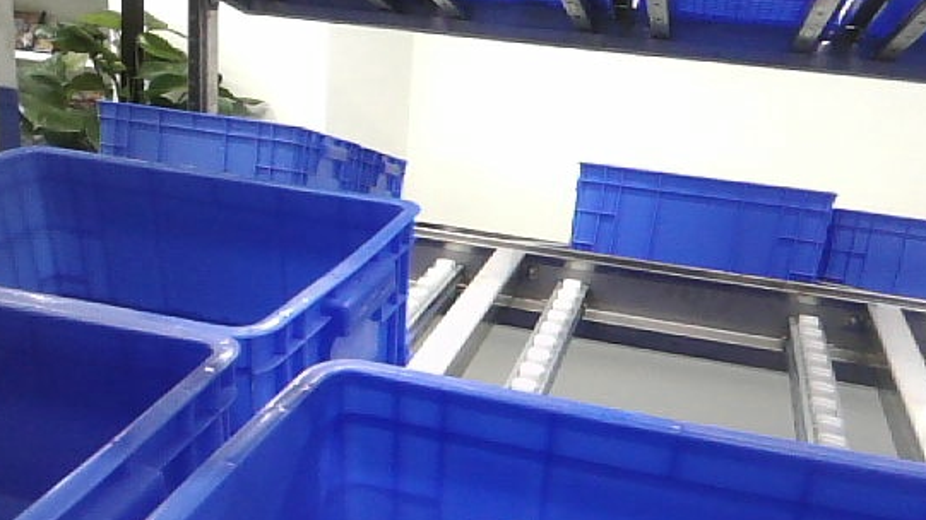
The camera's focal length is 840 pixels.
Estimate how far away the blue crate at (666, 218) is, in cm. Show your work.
Real span ≈ 42.1 cm
Edges: (575, 207), (825, 238)
Span in the image = √((825 − 575)² + (238 − 207)²) = 252 px
Depth = focal length × real span / span in the image = 840 × 42.1 / 252 = 140.3 cm
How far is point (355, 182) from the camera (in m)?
1.838
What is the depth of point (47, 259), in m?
0.901
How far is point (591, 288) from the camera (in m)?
1.134
